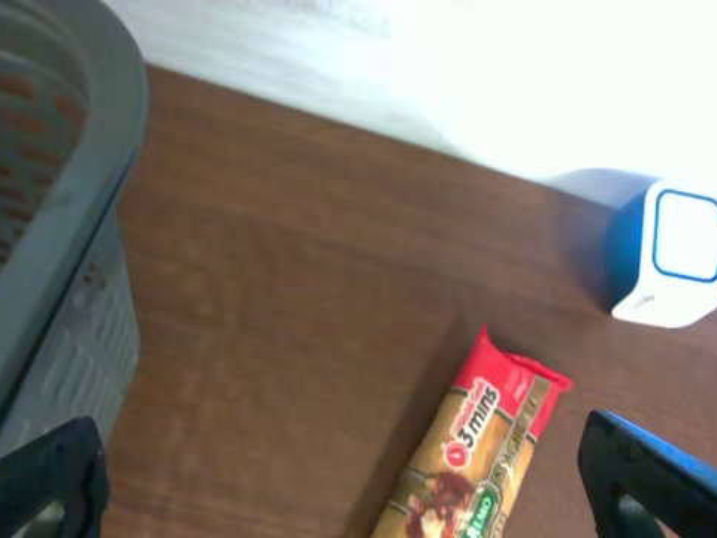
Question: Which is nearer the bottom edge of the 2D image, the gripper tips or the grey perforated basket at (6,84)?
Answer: The gripper tips are nearer the bottom of the 2D image than the grey perforated basket at (6,84).

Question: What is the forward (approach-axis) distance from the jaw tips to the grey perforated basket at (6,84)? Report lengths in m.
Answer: 0.167 metres from the fingertips.

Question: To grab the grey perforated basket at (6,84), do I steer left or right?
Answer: Left for the grey perforated basket at (6,84).

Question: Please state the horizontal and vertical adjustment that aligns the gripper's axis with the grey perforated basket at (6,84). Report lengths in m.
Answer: It's 0.157 metres left and 0.052 metres up.

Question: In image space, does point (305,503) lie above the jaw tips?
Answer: No.

